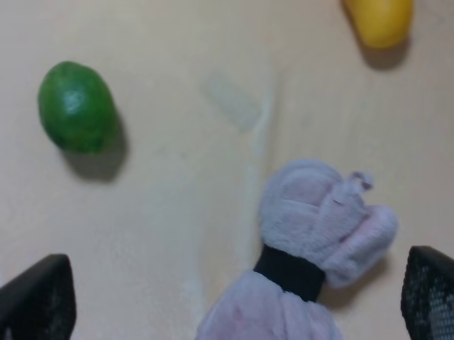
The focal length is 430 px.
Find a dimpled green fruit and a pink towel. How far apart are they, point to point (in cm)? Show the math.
Dimpled green fruit: pixel (78, 113), depth ≈ 34.6 cm
Pink towel: pixel (320, 234), depth ≈ 31.1 cm
Offset in the image plane ≈ 20.9 cm
Depth offset = 34.6 - 31.1 = 3.5 cm
Distance = √(offset in the image plane² + depth offset²) = √(20.9² + 3.5²) = 21.2 cm
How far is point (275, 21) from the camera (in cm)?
43.9
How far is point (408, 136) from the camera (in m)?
0.415
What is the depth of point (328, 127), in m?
0.414
